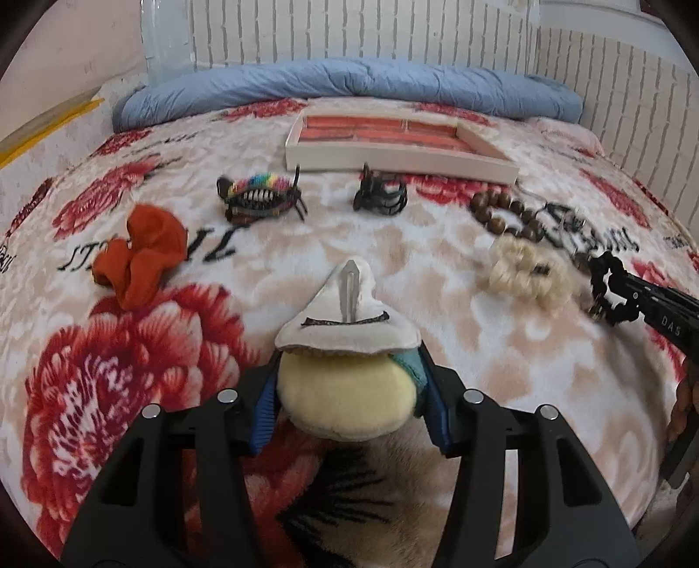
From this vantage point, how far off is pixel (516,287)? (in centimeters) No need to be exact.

Roughly 16 cm.

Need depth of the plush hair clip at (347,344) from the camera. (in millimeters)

I'd estimate 82 mm.

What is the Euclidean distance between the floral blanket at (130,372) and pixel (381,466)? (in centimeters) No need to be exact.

It's about 15 cm.

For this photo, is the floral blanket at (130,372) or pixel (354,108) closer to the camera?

That's the floral blanket at (130,372).

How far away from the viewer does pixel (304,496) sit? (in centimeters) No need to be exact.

9 cm from the camera.

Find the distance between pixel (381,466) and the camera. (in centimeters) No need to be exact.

Around 10 cm.

